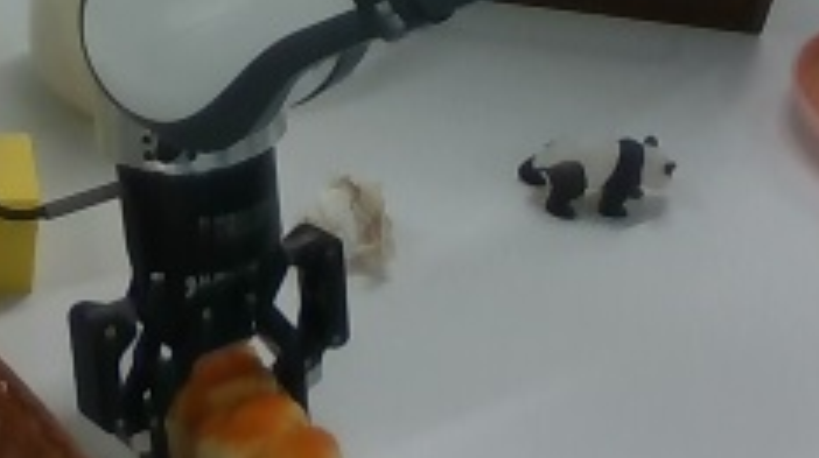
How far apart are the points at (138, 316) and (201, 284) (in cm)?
3.3
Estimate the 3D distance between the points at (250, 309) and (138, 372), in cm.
6.2
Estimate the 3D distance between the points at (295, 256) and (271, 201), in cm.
6.3
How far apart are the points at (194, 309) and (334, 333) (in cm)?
8.8
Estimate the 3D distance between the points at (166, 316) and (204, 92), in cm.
22.1
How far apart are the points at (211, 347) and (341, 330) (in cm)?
7.4
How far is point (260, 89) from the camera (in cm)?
79.3
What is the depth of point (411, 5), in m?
0.744
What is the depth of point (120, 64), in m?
0.812
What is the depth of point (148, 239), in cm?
97.6
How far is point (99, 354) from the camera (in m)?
0.978
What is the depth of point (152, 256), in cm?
97.8
